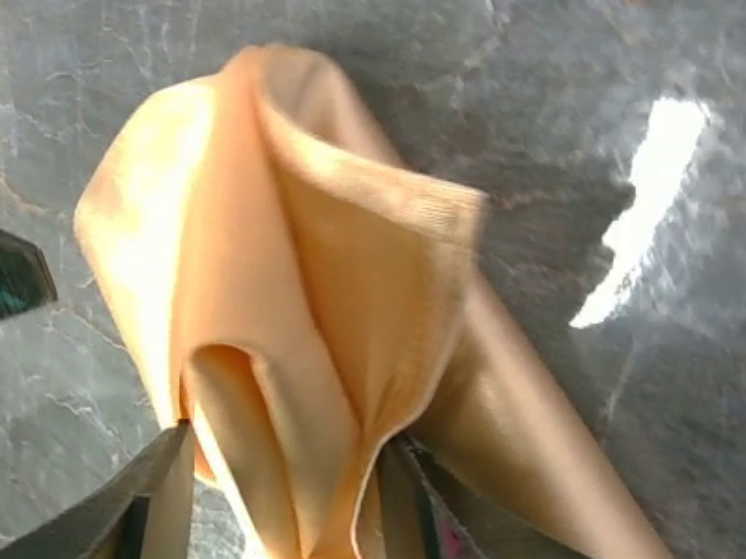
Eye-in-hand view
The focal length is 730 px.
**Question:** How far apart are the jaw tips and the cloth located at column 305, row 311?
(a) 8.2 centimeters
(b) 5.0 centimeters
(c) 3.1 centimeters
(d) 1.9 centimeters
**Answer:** c

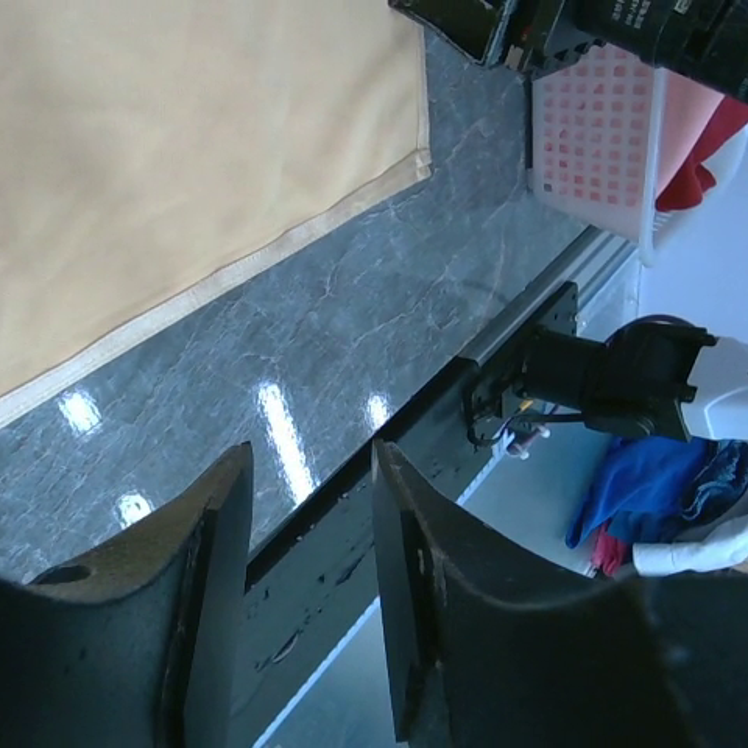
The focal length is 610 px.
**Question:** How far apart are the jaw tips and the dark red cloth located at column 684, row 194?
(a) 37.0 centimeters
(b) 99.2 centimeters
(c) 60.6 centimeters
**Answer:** a

